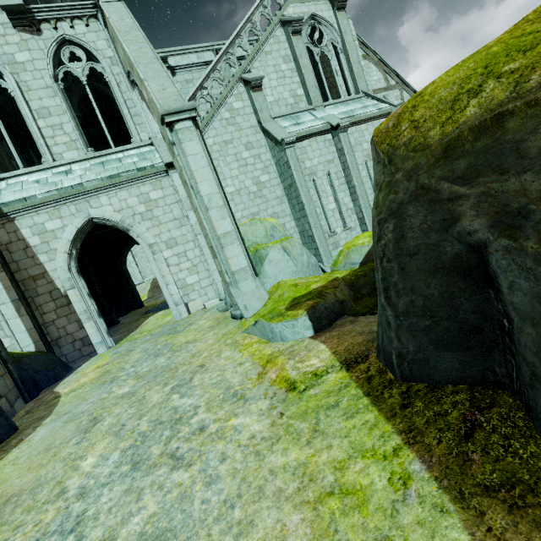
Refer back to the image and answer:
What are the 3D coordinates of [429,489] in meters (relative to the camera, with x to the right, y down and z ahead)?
(1.12, 1.54, 1.90)

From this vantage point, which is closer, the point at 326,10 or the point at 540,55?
the point at 540,55

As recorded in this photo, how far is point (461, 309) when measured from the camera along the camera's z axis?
2568 mm

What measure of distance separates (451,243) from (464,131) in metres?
0.95

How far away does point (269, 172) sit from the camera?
45.2 feet

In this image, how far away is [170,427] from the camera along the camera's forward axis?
3797 mm

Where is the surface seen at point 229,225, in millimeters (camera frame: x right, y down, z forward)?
(-1136, -1253, 7492)

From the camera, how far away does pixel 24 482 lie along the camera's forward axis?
12.5 ft

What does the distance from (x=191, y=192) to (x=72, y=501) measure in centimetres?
637

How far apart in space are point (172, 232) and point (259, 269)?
466cm

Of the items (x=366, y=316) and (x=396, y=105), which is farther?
(x=396, y=105)

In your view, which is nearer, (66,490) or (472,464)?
(472,464)

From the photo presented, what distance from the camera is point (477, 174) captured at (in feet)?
7.13

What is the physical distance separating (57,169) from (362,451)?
12794 millimetres

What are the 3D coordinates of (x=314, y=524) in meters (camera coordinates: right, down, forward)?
(0.32, 1.83, 1.95)

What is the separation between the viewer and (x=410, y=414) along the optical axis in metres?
2.55

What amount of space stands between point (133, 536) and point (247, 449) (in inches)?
46.1

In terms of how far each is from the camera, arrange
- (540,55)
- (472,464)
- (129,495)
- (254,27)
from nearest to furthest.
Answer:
1. (472,464)
2. (540,55)
3. (129,495)
4. (254,27)

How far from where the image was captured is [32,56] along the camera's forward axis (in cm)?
990

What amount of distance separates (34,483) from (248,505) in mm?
3500

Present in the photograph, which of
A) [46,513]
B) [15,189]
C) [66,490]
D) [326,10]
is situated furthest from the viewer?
[326,10]

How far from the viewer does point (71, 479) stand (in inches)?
137

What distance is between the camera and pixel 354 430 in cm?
261
